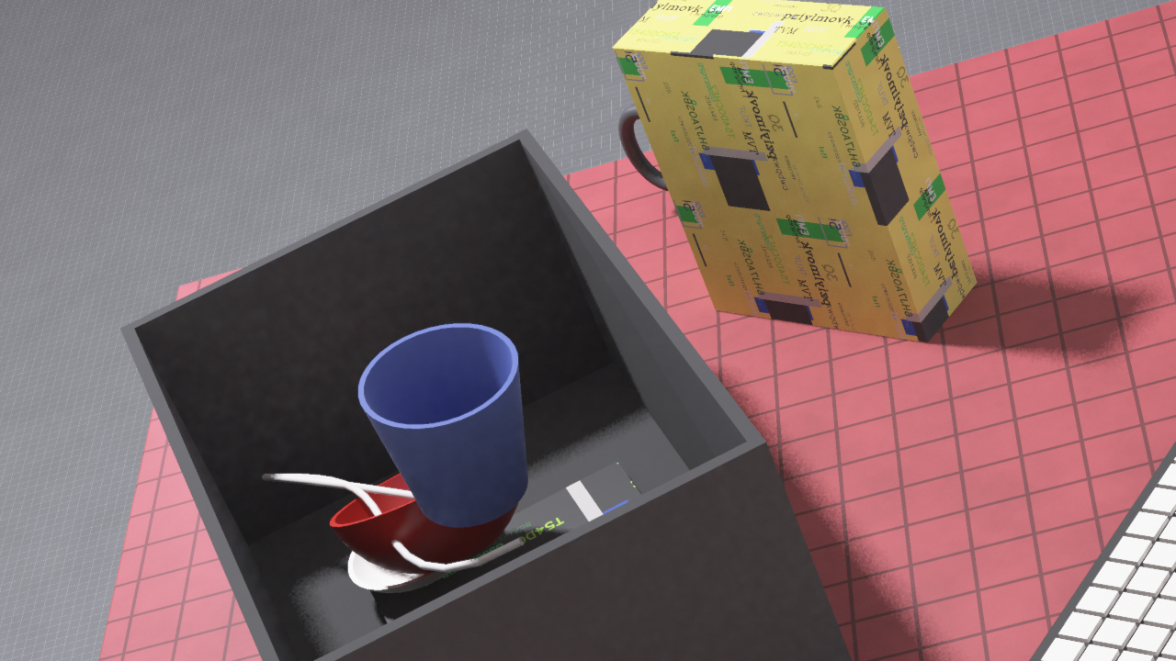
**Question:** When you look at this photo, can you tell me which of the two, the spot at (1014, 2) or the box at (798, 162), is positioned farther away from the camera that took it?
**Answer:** The spot at (1014, 2)

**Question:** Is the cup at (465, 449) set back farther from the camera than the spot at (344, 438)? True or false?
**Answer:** False

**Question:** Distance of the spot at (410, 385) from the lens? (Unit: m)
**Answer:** 1.63 m

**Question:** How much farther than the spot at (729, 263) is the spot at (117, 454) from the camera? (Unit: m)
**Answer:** 1.43 m

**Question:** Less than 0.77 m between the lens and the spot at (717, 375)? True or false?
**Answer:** False

